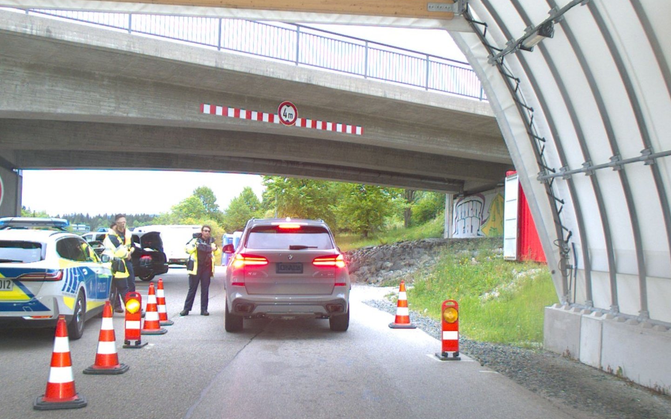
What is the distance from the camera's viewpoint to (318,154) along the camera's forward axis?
30875 millimetres

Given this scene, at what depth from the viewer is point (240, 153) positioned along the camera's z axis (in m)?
28.8

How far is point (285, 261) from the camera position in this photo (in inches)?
440

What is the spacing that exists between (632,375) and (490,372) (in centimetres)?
162

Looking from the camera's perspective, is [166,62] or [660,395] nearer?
[660,395]

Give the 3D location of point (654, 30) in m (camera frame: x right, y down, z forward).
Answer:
(3.08, -1.64, 7.35)

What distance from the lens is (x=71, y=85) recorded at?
20364 millimetres

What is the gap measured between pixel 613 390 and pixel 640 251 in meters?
1.98

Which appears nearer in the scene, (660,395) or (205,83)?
(660,395)

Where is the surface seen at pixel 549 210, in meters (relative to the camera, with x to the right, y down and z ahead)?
(3.15, 0.01, 11.15)

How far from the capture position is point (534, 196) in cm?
1113

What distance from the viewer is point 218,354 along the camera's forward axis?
378 inches

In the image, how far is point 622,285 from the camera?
9852mm

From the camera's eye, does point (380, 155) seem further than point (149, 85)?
Yes

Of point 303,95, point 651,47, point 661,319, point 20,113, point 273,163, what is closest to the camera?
point 651,47

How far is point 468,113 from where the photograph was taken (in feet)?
84.5

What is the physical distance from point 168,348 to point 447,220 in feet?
116

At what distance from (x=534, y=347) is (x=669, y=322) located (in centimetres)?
279

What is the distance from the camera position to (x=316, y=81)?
22272mm

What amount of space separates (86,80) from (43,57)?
56.1 inches

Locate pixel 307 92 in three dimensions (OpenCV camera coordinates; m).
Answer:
(-0.85, -3.45, 23.39)

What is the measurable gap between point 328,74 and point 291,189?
2878 cm

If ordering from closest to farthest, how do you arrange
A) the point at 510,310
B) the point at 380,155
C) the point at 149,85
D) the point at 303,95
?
the point at 510,310 → the point at 149,85 → the point at 303,95 → the point at 380,155
